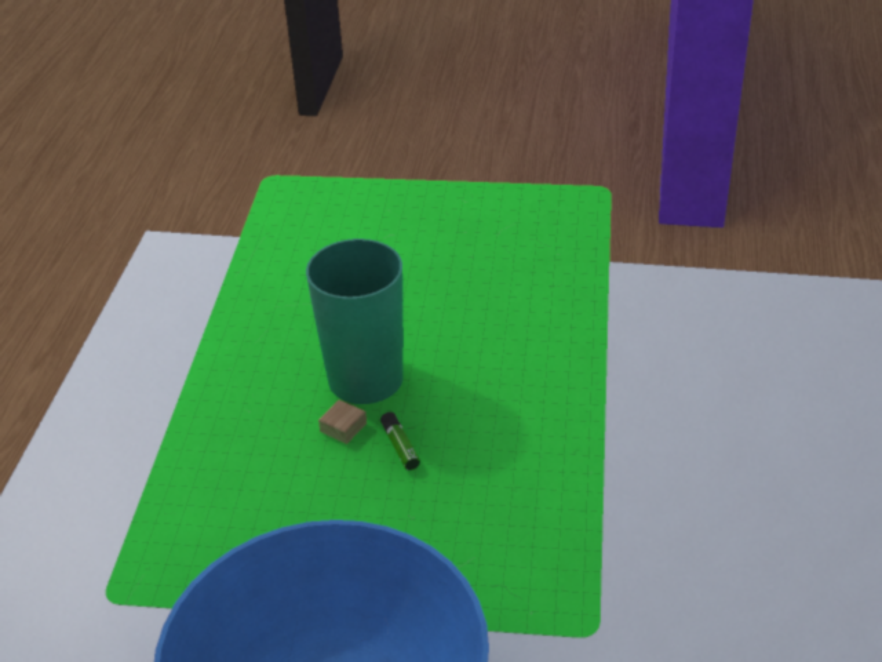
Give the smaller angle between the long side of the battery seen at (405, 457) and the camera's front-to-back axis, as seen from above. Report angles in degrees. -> ~20°
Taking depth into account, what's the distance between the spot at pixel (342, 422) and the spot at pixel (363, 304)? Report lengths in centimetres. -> ~8.1 cm
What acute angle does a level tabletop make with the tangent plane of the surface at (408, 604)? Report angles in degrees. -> ~50°
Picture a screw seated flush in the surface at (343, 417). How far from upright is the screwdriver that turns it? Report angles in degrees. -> ~0°
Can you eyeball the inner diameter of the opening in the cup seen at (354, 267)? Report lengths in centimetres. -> ~5.6 cm
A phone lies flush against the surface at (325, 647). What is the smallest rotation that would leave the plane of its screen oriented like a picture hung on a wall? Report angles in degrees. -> ~83°
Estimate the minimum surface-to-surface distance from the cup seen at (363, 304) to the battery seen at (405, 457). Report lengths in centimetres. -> ~1.9 cm
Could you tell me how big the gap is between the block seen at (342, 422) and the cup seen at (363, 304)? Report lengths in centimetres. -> ~0.9 cm
